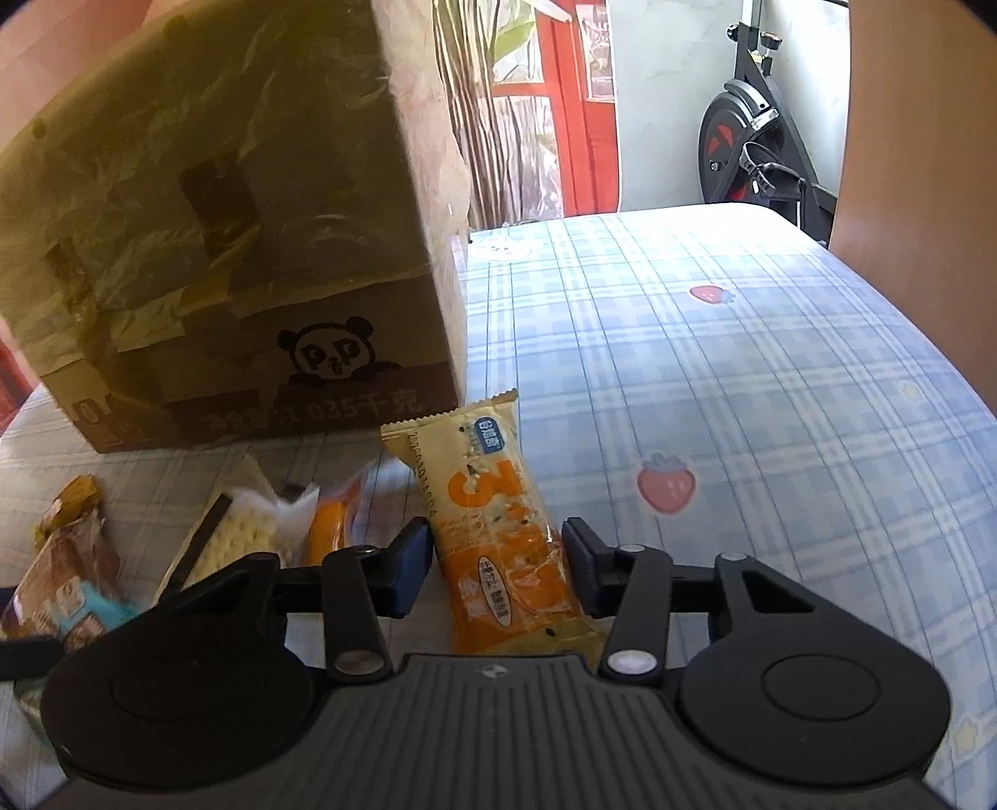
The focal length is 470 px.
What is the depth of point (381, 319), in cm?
19.2
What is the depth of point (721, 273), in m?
0.301
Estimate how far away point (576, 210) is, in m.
0.635
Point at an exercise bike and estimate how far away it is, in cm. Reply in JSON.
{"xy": [753, 153], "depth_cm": 71.5}
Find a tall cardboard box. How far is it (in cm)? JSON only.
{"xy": [233, 243], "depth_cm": 15.9}
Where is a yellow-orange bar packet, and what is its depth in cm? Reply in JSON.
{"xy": [500, 552], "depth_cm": 12.8}
